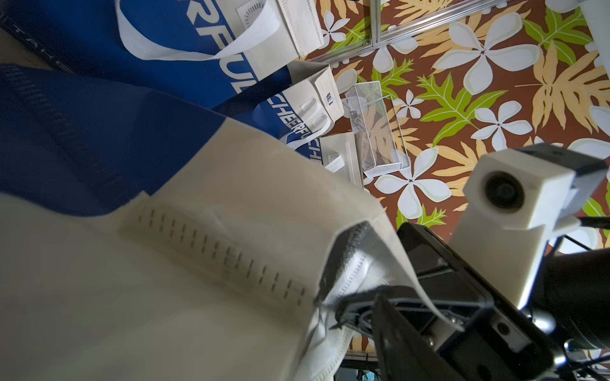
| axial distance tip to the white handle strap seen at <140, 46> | 16.4 cm |
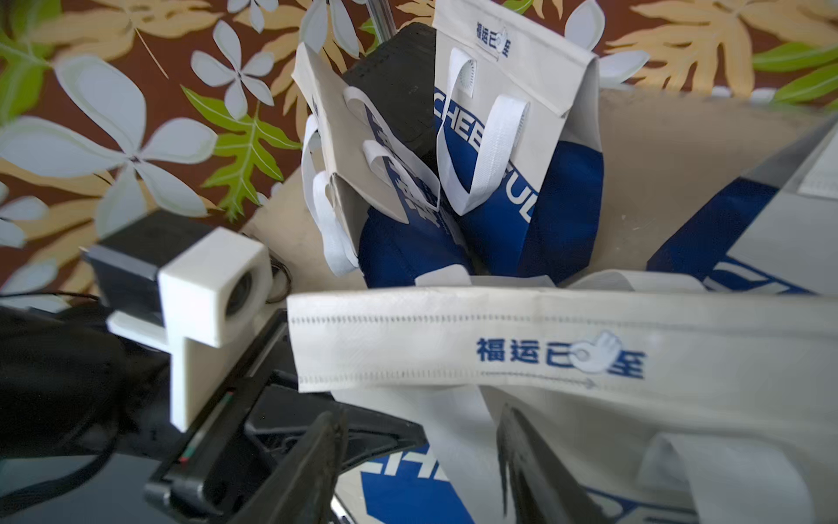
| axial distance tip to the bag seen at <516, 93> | 18.4 cm |
